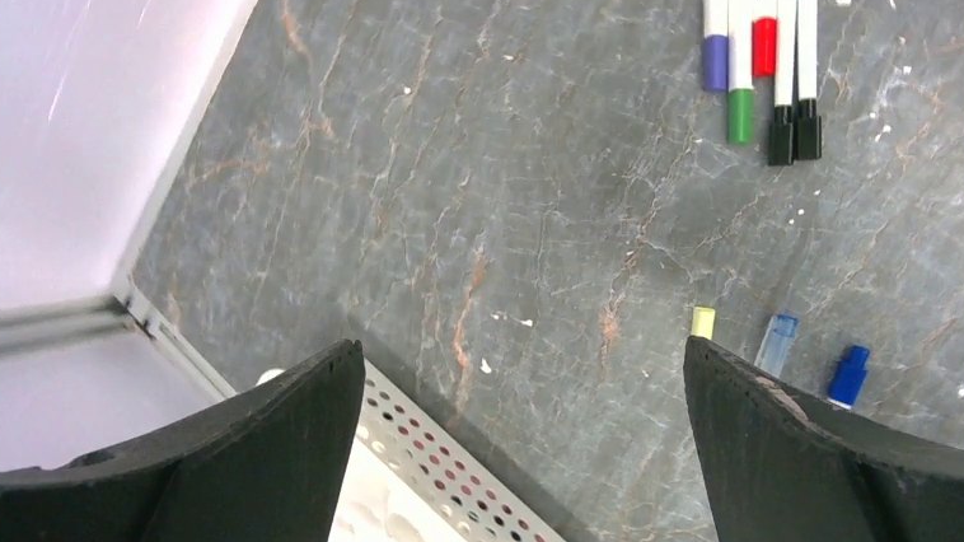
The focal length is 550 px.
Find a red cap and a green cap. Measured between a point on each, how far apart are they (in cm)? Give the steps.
Red cap: at (764, 27), depth: about 30.3 cm
Green cap: at (743, 94), depth: about 31.1 cm
Gap across the image: about 3.6 cm
Depth gap = 31.1 - 30.3 = 0.8 cm
Total distance = sqrt(gap across the image^2 + depth gap^2) = sqrt(3.6^2 + 0.8^2) = 3.7 cm
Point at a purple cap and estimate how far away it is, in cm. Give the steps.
Location: (716, 43)
Edges: (715, 36), (715, 90)
Size in the image = 90 - 36 = 54 px
Actual size: about 3.0 cm
Depth = focal length * actual size / size in the image = 550 * 3.0 / 54 = 30.6 cm
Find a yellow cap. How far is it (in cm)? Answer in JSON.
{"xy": [701, 313], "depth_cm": 33.6}
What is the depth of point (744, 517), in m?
0.106
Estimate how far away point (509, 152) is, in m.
0.372
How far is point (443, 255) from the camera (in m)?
0.398
